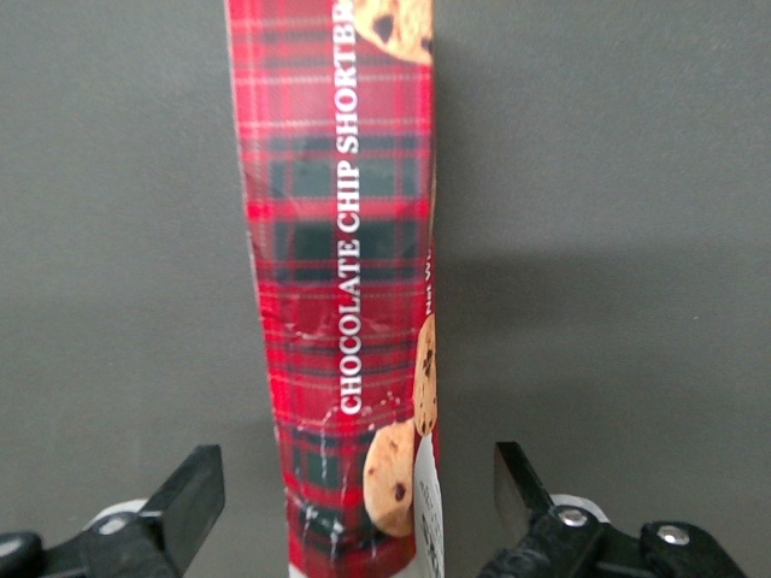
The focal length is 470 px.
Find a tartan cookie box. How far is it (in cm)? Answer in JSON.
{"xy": [343, 300], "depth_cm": 9.5}
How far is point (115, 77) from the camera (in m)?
0.170
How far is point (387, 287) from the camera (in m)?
0.096
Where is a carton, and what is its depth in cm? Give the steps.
Position in the image: (354, 482)
Endpoints: (256, 289), (432, 287)
Size in the image = √((432 − 256)² + (289 − 287)²) = 176 px
Actual size ≈ 3.8 cm
Distance = focal length × actual size ÷ size in the image = 470 × 3.8 ÷ 176 = 10.1 cm
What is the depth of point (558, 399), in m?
0.188
